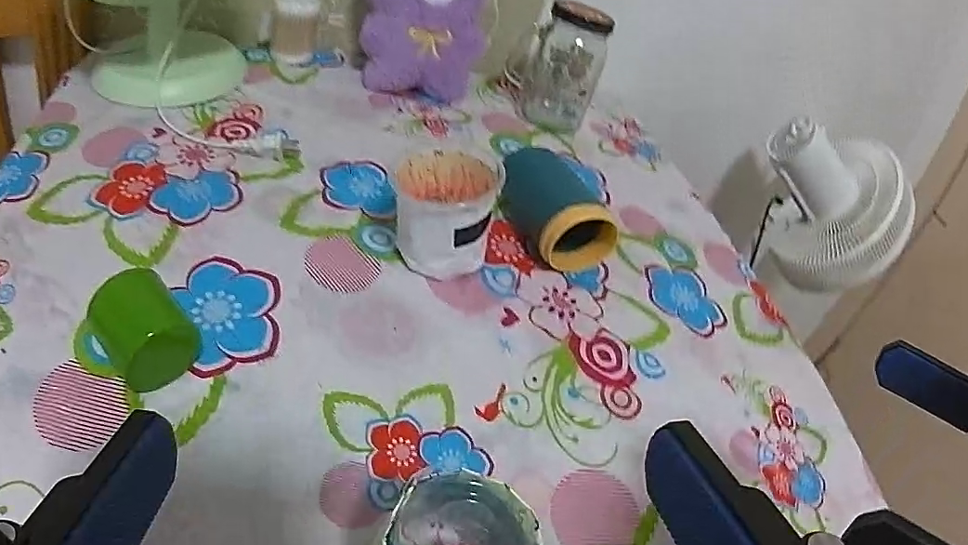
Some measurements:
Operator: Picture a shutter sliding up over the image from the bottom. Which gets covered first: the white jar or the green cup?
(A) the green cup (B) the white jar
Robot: A
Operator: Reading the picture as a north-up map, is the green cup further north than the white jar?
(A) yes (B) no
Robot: B
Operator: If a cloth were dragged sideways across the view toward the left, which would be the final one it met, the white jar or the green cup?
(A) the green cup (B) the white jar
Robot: A
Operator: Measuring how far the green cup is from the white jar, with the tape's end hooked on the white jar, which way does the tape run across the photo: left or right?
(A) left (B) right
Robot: A
